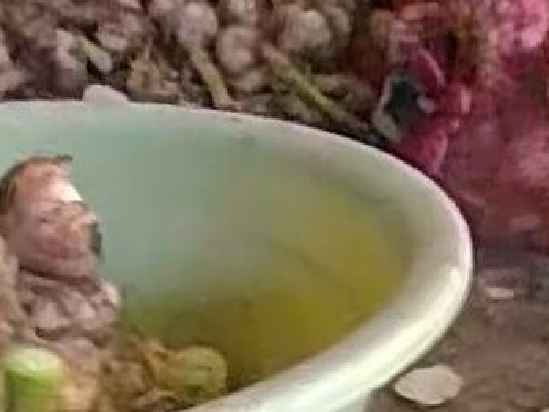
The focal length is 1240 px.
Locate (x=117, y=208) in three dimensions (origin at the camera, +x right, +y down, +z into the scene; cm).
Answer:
(-9.5, 0.2, 74.3)

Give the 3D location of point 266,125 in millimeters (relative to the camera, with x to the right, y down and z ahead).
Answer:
(-5, -45, 702)

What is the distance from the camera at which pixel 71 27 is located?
124.6 centimetres

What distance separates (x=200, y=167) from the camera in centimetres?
71.6

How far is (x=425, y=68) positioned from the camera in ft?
2.861

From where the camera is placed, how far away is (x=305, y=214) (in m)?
0.683

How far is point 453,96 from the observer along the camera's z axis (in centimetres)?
83.4

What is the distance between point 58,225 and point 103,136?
139 millimetres

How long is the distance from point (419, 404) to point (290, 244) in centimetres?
13.7

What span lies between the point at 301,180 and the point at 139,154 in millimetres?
106

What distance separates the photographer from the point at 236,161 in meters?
0.701

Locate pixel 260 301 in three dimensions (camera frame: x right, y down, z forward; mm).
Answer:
(-8, 54, 696)

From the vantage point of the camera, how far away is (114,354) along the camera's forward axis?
53.8cm

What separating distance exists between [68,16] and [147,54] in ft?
0.336

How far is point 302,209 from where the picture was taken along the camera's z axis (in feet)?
2.240

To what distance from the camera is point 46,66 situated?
1225 millimetres
